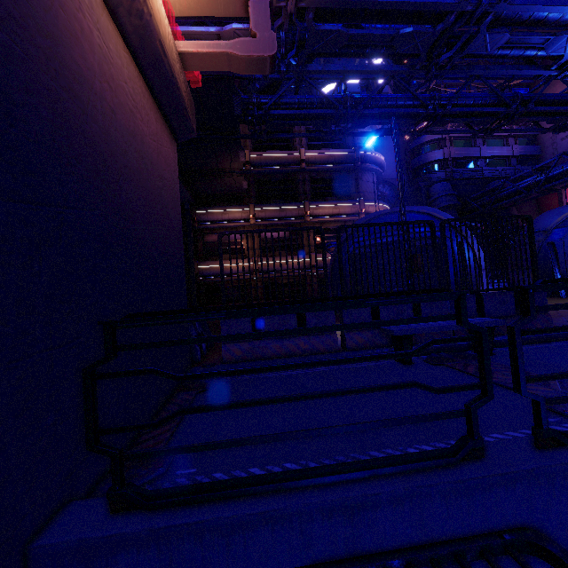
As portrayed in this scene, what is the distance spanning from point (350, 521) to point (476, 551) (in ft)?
2.70

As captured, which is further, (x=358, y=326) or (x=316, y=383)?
(x=316, y=383)

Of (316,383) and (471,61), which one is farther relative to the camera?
(471,61)

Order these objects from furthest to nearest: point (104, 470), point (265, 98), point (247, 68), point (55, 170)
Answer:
point (265, 98)
point (247, 68)
point (104, 470)
point (55, 170)

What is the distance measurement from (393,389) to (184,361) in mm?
4223

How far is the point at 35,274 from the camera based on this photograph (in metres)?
1.84

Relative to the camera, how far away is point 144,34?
3695 mm

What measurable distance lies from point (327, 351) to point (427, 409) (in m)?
2.96

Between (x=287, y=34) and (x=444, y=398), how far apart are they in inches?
410

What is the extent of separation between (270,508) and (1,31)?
11.0ft

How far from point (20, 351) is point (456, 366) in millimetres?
5523

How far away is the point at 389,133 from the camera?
8.20 m

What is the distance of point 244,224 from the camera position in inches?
975

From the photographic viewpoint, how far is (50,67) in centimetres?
214

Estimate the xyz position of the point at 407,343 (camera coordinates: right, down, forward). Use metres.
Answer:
(2.26, 1.08, 5.19)

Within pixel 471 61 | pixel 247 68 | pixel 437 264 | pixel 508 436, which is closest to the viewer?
pixel 508 436

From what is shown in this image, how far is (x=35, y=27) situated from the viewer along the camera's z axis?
2.02 m

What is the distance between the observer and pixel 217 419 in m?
3.48

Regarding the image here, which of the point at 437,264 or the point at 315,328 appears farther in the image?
the point at 437,264

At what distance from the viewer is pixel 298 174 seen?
25891 mm

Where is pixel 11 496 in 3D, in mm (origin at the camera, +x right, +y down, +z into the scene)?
(-1492, 1166, 1558)

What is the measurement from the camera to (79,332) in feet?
7.39

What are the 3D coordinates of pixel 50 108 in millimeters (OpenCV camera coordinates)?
(-1735, -1301, 2107)
